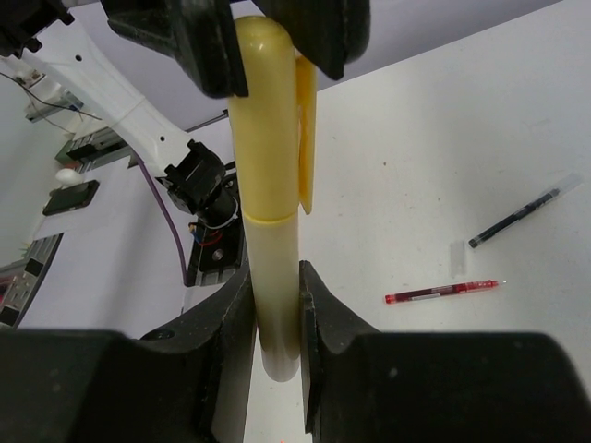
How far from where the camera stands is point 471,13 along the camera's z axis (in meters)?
0.645

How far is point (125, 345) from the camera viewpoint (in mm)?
34

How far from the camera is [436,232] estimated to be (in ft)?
1.438

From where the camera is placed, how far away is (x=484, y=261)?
0.394 metres

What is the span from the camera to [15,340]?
0.034 metres

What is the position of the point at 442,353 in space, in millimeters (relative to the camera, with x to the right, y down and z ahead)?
(14, 12, 34)

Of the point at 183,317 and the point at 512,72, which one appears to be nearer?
the point at 183,317

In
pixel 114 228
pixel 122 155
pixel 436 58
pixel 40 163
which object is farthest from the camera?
pixel 40 163

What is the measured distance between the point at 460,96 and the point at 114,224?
688mm

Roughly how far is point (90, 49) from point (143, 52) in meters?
0.349

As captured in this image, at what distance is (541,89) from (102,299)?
759 millimetres

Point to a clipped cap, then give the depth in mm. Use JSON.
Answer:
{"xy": [266, 166], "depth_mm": 80}

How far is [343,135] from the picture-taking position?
613mm

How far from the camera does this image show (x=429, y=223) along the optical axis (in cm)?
44.8

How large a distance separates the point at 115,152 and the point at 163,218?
1.256ft

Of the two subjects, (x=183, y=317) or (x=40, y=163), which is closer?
(x=183, y=317)

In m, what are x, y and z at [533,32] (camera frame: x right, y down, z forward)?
(0.379, -0.310, 0.571)

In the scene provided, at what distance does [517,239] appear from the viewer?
39.3cm
